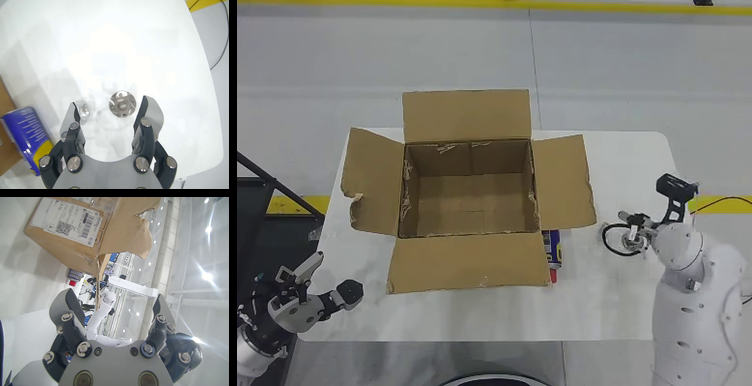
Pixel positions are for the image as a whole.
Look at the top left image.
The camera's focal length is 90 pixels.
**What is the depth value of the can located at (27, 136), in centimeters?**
18 cm from the camera.

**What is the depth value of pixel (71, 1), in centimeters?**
17 cm from the camera.

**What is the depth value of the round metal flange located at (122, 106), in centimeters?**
20 cm from the camera.

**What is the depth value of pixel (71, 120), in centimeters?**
10 cm from the camera.

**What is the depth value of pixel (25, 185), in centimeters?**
29 cm from the camera.

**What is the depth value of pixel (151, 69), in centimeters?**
18 cm from the camera.

